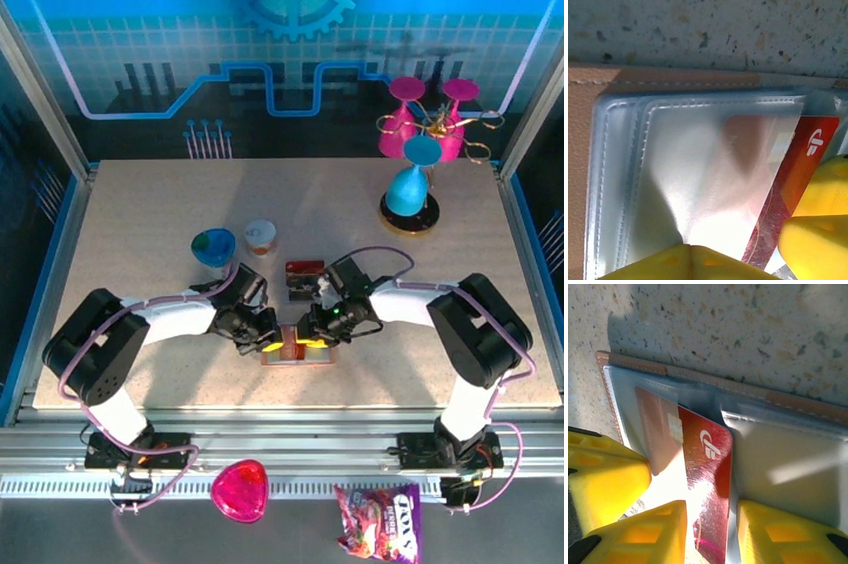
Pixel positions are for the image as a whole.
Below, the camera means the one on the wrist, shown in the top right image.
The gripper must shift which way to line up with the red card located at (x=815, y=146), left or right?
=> right
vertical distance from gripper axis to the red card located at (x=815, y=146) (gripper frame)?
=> 28 mm up
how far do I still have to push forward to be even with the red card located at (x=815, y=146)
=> ~26 mm
